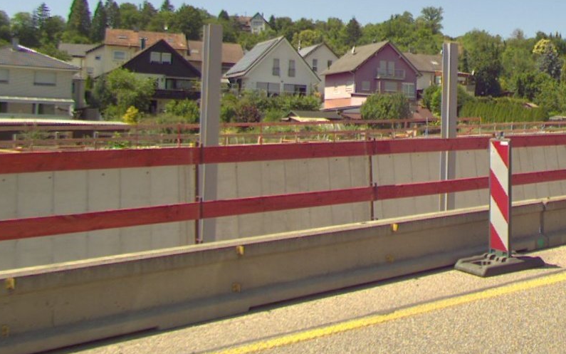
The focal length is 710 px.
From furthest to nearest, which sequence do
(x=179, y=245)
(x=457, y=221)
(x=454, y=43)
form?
1. (x=457, y=221)
2. (x=179, y=245)
3. (x=454, y=43)

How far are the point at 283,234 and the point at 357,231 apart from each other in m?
4.29

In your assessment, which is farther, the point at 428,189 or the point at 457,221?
the point at 457,221

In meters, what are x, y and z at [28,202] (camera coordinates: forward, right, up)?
(31.08, -9.84, -0.87)

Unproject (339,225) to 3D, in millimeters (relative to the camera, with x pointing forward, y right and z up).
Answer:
(37374, 3015, -2409)

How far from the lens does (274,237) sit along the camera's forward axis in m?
35.6

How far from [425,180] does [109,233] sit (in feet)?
84.7

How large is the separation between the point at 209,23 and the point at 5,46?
7067 centimetres

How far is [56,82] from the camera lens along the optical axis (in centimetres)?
7422

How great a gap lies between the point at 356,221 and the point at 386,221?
193cm

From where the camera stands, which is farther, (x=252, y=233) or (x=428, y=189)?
(x=252, y=233)

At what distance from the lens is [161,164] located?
20.9 ft

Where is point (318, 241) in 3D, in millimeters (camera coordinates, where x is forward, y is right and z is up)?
(36657, 1905, -3093)

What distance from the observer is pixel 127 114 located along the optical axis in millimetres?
64552

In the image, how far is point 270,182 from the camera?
118 ft

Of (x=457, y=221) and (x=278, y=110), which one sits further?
(x=278, y=110)

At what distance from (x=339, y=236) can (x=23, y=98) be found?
4440 centimetres

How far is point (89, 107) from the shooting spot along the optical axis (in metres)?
76.1

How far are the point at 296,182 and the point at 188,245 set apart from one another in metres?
6.21

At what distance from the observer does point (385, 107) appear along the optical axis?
6350cm

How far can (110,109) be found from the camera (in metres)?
69.5

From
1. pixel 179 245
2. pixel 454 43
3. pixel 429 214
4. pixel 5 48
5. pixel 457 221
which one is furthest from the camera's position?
pixel 5 48

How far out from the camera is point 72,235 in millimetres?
31631
